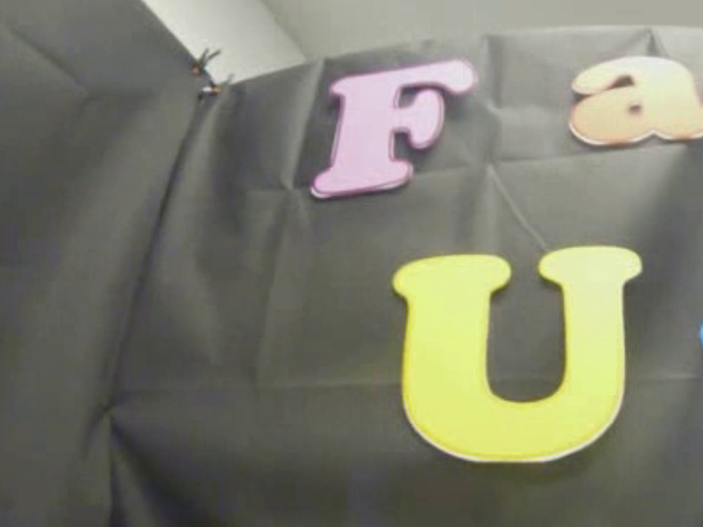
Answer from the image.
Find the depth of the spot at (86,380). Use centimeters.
90.0

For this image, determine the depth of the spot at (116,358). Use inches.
38.9

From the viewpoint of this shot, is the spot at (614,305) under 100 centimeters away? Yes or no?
Yes

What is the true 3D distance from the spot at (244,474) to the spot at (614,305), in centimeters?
61.6

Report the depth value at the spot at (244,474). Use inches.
31.6

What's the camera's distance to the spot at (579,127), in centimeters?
91.7

